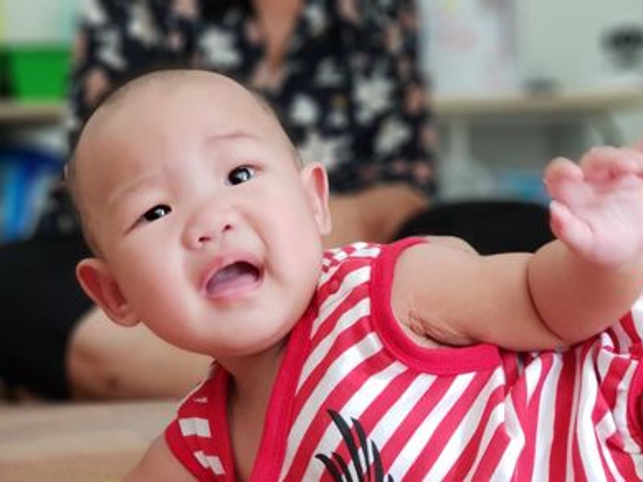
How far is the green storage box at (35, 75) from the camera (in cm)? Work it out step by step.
Endpoints: (9, 71), (69, 71)
Real size ≈ 11.5 cm
Apparent size = 69 − 9 = 60 px
Focal length ≈ 1220 px
Depth = focal length × real size ÷ apparent size = 1220 × 11.5 ÷ 60 = 233.8 cm
